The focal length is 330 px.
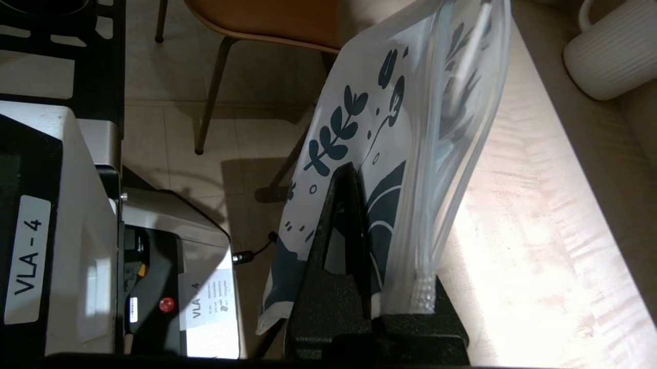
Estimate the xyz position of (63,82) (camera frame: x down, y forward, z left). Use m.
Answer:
(-0.113, 0.361, 0.297)

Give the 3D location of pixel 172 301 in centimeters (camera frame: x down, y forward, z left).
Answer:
(22.6, 63.0, 30.5)

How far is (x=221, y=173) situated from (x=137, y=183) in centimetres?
34.3

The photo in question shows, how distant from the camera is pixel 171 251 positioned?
2.168 ft

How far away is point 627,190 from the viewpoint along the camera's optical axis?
372 mm

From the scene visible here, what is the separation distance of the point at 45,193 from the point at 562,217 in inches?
14.96

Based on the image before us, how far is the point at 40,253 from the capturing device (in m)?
0.110

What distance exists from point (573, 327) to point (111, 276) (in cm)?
39.5

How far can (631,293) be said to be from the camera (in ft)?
1.028

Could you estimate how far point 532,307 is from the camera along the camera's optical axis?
0.258m

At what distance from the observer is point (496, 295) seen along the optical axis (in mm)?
251

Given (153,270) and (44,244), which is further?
(153,270)

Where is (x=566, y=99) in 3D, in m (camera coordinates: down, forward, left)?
(-0.100, 0.386, -0.279)

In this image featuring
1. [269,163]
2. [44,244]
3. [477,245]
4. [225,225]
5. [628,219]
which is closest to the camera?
[44,244]

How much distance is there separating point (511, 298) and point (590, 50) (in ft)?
1.059

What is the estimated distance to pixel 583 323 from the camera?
0.898ft

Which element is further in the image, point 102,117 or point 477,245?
point 102,117

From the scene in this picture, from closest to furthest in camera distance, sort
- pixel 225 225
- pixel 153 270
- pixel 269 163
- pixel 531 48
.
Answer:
pixel 531 48, pixel 153 270, pixel 225 225, pixel 269 163

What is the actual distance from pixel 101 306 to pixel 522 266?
35.0 centimetres

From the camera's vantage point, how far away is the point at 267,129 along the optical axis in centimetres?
113.7

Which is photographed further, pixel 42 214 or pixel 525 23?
pixel 525 23

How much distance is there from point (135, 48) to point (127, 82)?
13.6 centimetres

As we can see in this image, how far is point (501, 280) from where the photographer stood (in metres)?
0.257
